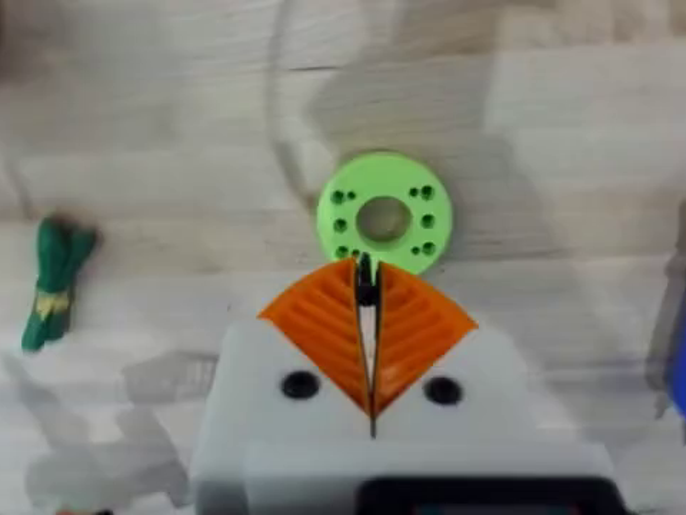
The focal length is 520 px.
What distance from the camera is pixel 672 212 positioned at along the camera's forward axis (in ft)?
1.134

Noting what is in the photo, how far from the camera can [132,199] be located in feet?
1.198

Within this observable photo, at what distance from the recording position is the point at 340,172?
1.086ft

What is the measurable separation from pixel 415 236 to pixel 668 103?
17.9cm

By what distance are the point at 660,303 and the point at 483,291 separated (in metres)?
0.129

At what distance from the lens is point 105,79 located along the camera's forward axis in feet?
1.100

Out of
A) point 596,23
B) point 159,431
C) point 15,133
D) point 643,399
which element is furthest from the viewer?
point 159,431

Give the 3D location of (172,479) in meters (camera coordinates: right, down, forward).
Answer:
(-0.147, 0.192, 0.458)

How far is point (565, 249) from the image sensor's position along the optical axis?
0.360 m

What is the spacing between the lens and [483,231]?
358 millimetres

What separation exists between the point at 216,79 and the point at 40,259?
0.171m

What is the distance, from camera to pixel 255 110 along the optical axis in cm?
33.7

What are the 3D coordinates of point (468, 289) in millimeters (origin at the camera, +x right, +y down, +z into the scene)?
(91, 23, 376)

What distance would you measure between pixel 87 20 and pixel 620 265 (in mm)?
385

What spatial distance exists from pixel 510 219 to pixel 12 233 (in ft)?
1.157

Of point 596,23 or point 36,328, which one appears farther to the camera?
point 36,328

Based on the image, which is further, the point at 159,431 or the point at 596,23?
the point at 159,431

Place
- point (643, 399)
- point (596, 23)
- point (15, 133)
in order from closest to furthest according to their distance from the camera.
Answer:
point (596, 23) < point (15, 133) < point (643, 399)

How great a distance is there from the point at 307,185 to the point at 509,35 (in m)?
0.157

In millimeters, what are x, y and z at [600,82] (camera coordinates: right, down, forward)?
(160, -109, 317)

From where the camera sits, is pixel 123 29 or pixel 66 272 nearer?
pixel 123 29

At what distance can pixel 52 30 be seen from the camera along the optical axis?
12.86 inches

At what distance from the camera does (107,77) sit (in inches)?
13.20
